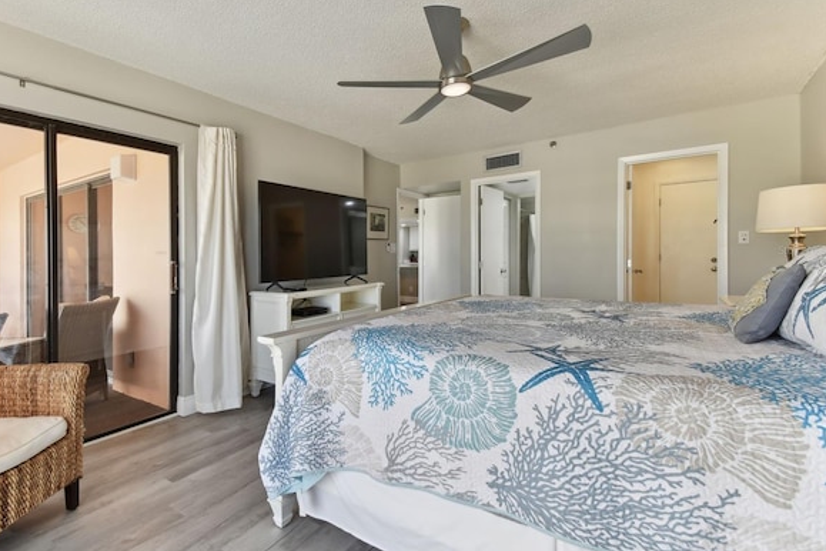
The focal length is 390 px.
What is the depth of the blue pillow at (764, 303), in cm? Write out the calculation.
Edge pixels: (802, 264), (738, 340)
Actual size ≈ 34.5 cm
Size in pixels = √((802 - 738)² + (340 - 264)²) = 99 px
Depth = focal length × actual size / size in pixels = 390 × 34.5 / 99 = 135.9 cm
